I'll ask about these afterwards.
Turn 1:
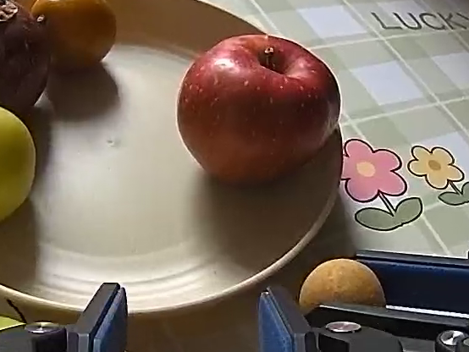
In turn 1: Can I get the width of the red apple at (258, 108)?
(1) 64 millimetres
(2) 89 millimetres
1
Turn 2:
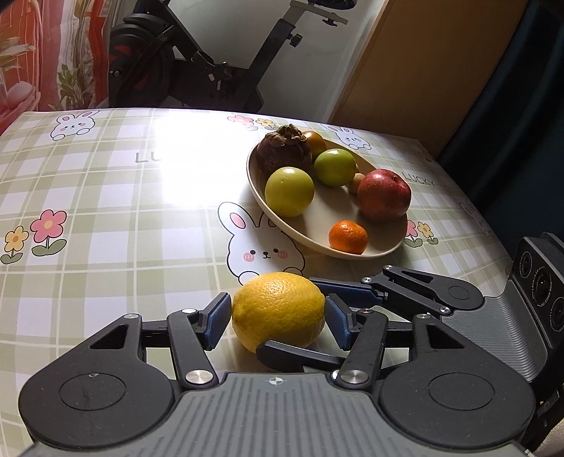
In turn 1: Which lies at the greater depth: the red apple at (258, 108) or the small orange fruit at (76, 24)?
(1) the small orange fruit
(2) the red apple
1
